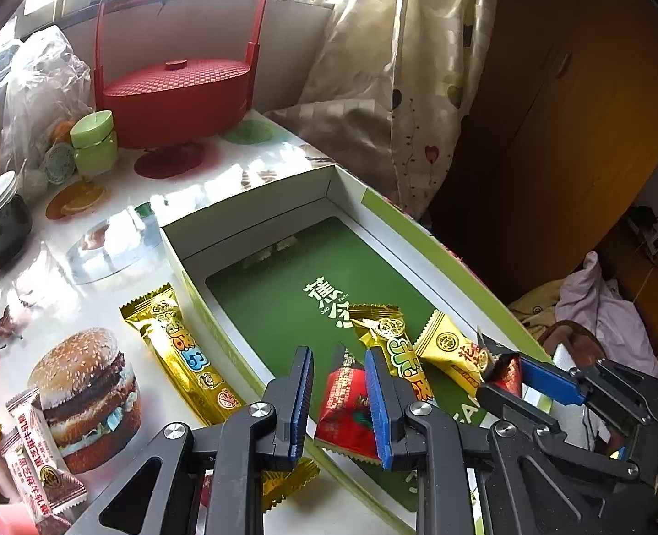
**What's the depth to pixel [350, 406] (m)?**
0.110

**What's the depth to pixel [207, 453] (m)?**
0.061

**What's the depth to pixel [328, 276] (m)?**
0.192

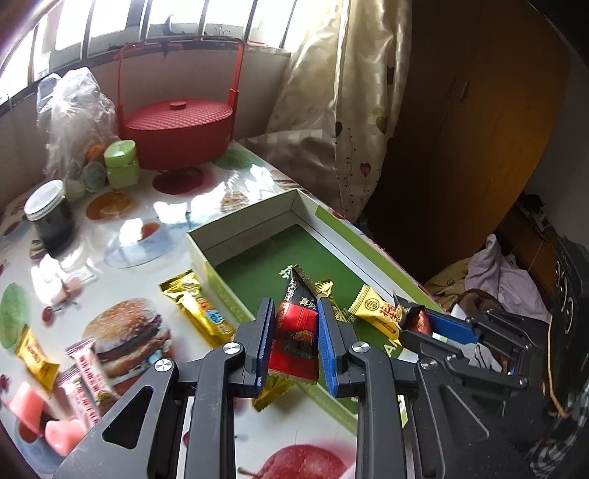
**What's the depth to pixel [299, 241] (m)?**
0.262

**What's the depth to pixel [476, 198] (m)?**
0.616

**What's the depth to pixel [419, 170] (m)?**
0.729

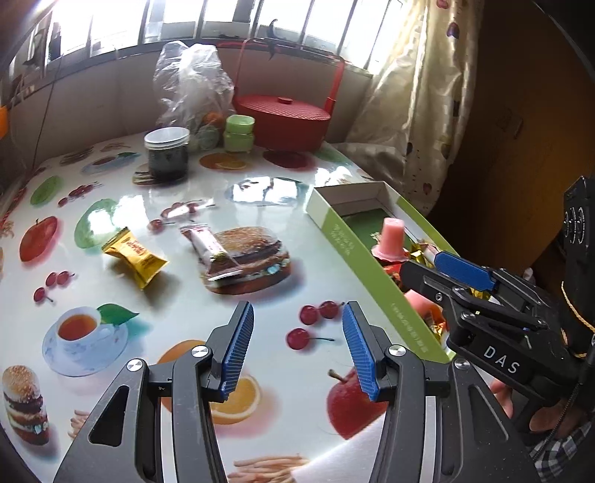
**What's the depth to pixel [100, 287] (m)?**
0.157

**What's the depth to pixel [347, 223] (m)?**
0.295

**What's the depth to pixel [366, 290] (m)?**
0.230

